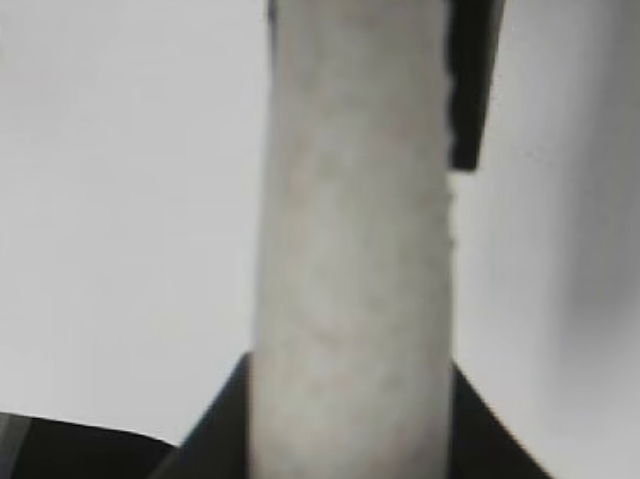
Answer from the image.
For the surface at 543,196 versus the surface at 231,346, the deeper object is the surface at 231,346.
The range from the camera to the surface at 517,166 is 20.7 cm.
Looking through the camera, the surface at 548,244 is about 21.6 cm away.
In the real scene, the surface at 367,55 and the surface at 589,98 are separated by 15.2 cm, point to point.
Between the surface at 589,98 and the surface at 367,55, the object deeper in the scene is the surface at 589,98.
The surface at 110,2 appears at a camera distance of 21.0 cm.
